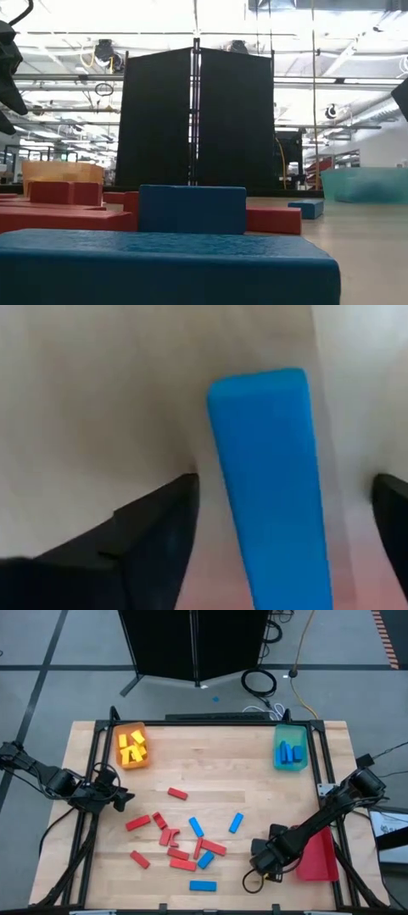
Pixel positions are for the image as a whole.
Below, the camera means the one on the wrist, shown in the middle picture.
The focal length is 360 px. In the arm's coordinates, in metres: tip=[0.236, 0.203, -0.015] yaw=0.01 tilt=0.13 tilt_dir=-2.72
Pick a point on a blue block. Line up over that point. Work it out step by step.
Blue block: at (271, 490)
Going straight down, the gripper lands at: (290, 486)
Error right in the picture ≈ -0.005 m
Error up in the picture ≈ 0.015 m
Picture right, in the arm's axes = (cos(yaw), sin(yaw)) = (cos(0.01), sin(0.01)) = (1.000, 0.010)
Picture up, in the arm's axes = (-sin(yaw), cos(yaw)) = (-0.010, 1.000)
Move = error right · picture right + error up · picture up = -0.005 · (1.000, 0.010) + 0.015 · (-0.010, 1.000) = (-0.005, 0.015) m
Target = tip + move = (0.236, 0.203) + (-0.005, 0.015) = (0.231, 0.218) m
Length of the move = √((-0.005)² + 0.015²) = 0.016 m
Already lined up (within 0.02 m)? 0.016 < 0.02, so yes
